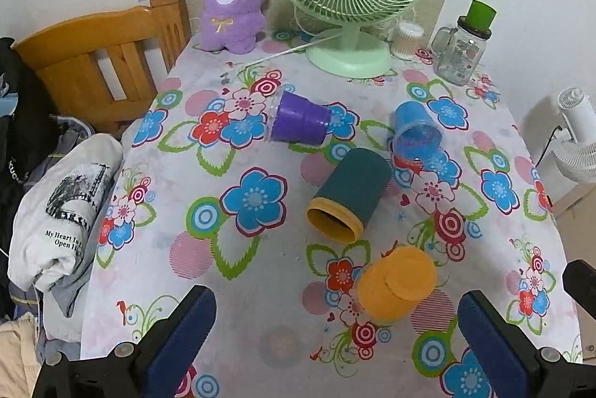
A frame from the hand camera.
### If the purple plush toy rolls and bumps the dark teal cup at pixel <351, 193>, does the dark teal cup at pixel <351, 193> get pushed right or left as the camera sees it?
right

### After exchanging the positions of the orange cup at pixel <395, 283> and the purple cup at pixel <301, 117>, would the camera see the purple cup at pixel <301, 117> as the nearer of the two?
yes

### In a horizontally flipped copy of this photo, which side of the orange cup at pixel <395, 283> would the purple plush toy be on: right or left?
right

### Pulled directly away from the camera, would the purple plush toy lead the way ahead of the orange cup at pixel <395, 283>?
yes

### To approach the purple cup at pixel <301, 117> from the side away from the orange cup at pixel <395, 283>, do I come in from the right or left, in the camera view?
left

